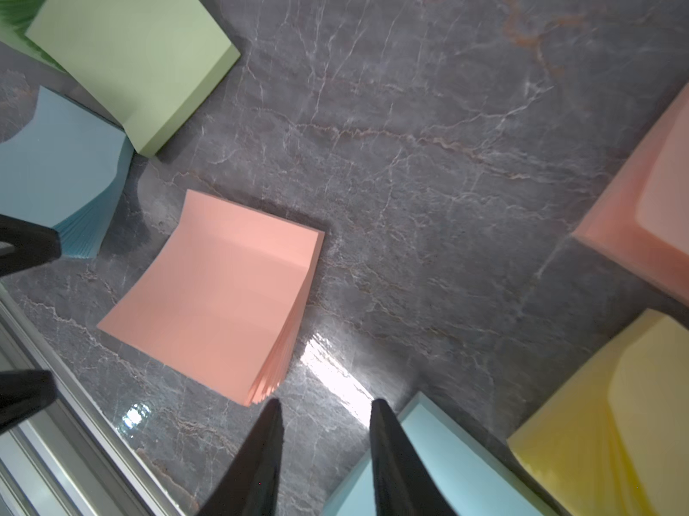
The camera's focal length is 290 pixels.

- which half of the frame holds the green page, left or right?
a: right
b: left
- b
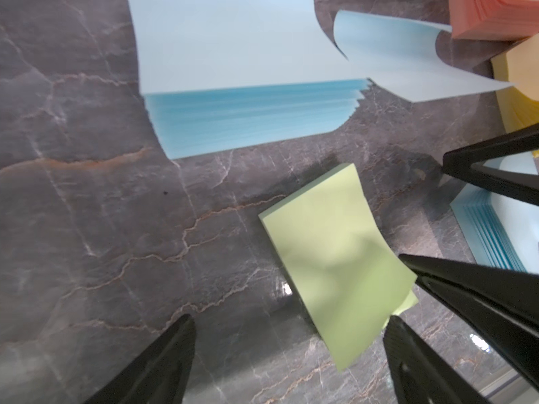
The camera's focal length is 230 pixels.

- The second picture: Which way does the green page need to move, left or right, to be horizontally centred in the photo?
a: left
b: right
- a
